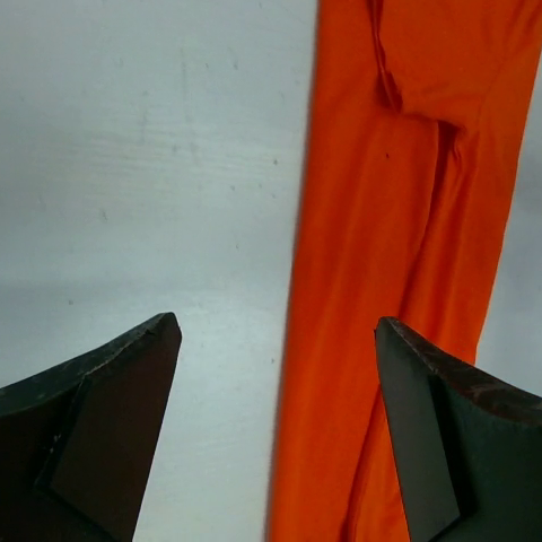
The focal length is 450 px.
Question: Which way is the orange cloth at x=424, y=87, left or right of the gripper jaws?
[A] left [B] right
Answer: B

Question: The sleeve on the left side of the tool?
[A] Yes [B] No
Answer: B

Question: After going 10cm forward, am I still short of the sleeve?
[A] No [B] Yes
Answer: B

